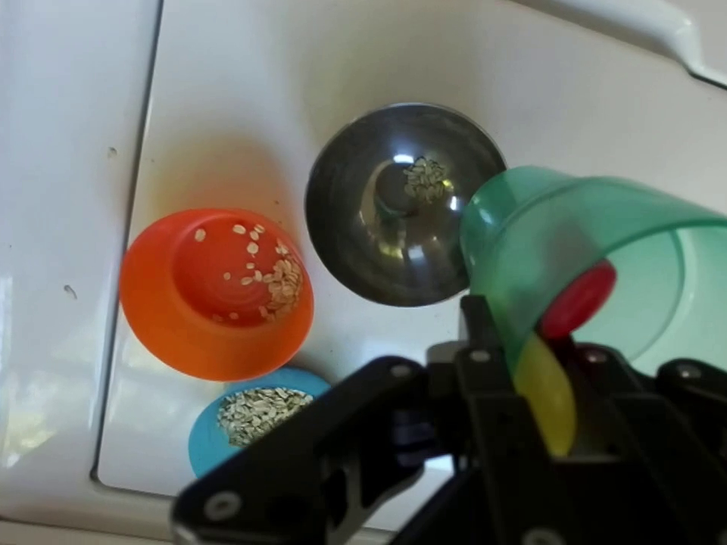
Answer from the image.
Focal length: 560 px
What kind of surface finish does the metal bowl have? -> Smooth and shiny
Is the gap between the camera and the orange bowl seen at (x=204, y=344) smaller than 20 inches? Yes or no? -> yes
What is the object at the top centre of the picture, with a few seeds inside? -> A metal bowl
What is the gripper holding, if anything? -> It is holding a translucent green cup.
